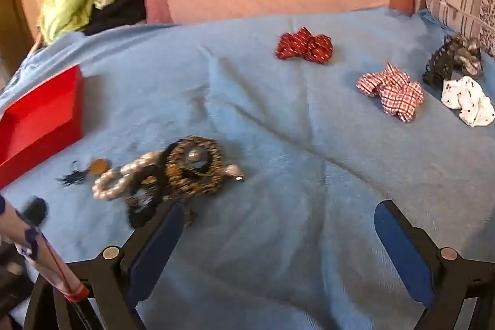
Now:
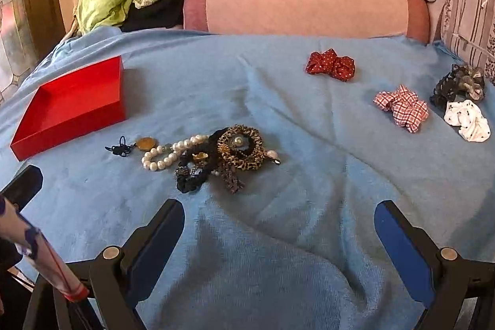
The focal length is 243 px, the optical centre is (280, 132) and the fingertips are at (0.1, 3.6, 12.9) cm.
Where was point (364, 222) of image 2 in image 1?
[351, 252]
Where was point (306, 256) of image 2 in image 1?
[278, 309]
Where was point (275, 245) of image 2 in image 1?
[239, 297]
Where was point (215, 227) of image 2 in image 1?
[167, 275]
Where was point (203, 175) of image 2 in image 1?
[153, 206]
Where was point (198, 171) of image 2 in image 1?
[147, 201]
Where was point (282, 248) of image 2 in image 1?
[247, 301]
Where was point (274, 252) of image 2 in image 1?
[238, 307]
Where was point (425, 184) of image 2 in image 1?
[425, 191]
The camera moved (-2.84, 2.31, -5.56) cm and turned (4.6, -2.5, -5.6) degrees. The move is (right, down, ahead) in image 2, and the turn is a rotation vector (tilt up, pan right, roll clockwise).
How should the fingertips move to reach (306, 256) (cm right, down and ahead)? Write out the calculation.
In image 1: (278, 309)
Lens distortion: too large to triangulate
Depth by eye: about 17.1 cm
Right of the camera: about 2.0 cm
Down from the camera: about 9.7 cm
From the fingertips = (right, down, depth) - fingertips = (2.0, 9.7, 17.1) - (0.1, 3.6, 12.9) = (1.9, 6.1, 4.2) cm
Between the fingers? no
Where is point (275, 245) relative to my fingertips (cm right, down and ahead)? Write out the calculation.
In image 1: (239, 297)
Lens distortion: too large to triangulate
Depth by eye: about 17.7 cm
Right of the camera: about -0.4 cm
Down from the camera: about 8.9 cm
From the fingertips = (right, down, depth) - fingertips = (-0.4, 8.9, 17.7) - (0.1, 3.6, 12.9) = (-0.5, 5.3, 4.8) cm
Between the fingers? no
